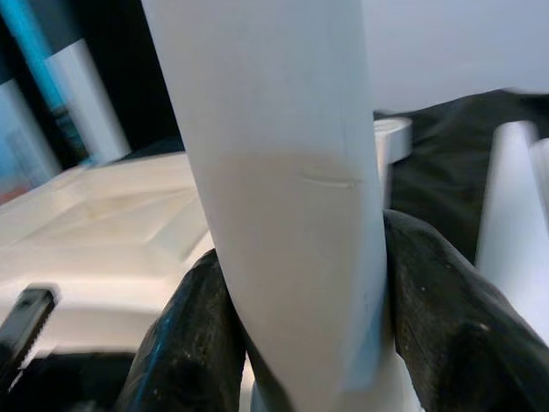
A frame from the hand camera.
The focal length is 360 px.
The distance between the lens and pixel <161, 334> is 0.062 meters.
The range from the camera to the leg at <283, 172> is 0.058 meters.
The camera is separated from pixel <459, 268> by 0.062 meters.
